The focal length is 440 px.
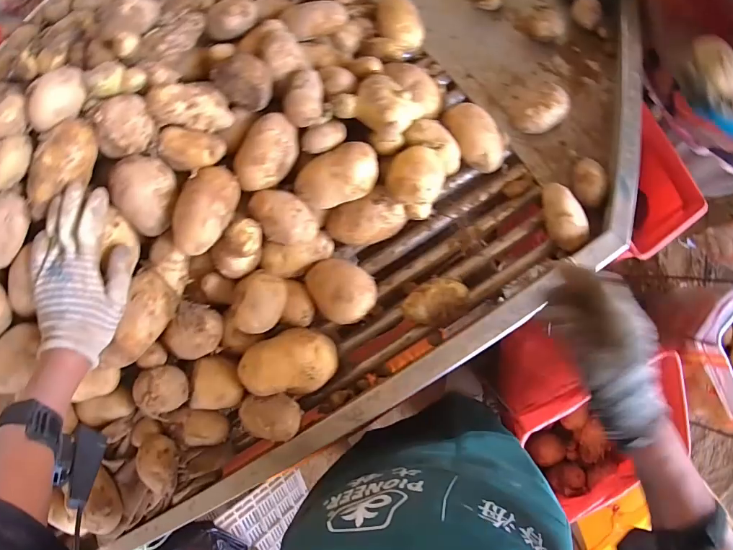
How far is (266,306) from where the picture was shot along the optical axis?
0.418 m

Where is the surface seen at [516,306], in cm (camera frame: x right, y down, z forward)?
(15.1, 2.8, 42.7)

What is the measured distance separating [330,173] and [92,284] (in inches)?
9.79

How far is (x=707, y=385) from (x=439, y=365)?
0.590 m

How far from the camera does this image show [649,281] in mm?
1134

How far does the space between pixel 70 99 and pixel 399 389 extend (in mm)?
447

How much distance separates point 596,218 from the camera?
0.446m

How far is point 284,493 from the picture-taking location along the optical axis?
1103 mm

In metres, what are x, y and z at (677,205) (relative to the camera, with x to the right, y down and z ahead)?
(0.564, -0.149, 0.658)

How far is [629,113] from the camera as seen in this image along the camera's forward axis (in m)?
0.438

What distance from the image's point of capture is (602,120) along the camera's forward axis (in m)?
0.497

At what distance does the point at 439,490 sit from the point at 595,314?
0.183 m

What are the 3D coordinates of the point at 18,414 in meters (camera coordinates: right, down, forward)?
(-0.258, 0.093, 0.240)

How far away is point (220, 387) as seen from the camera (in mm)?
445

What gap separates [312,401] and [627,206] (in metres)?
0.423

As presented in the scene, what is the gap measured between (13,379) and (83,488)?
160mm

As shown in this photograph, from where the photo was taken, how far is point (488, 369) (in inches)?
39.60

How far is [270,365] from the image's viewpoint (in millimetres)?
422
